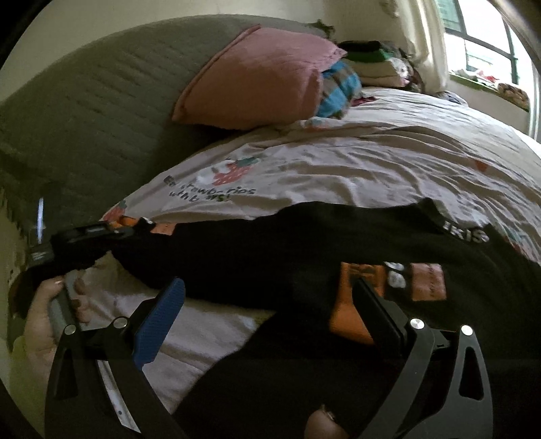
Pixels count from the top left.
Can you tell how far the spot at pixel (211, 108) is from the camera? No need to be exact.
Around 22 inches.
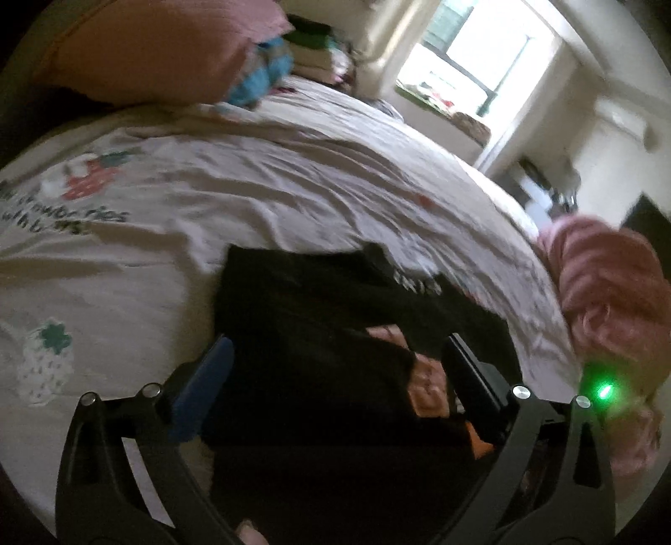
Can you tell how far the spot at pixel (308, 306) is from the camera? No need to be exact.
Around 9 inches.
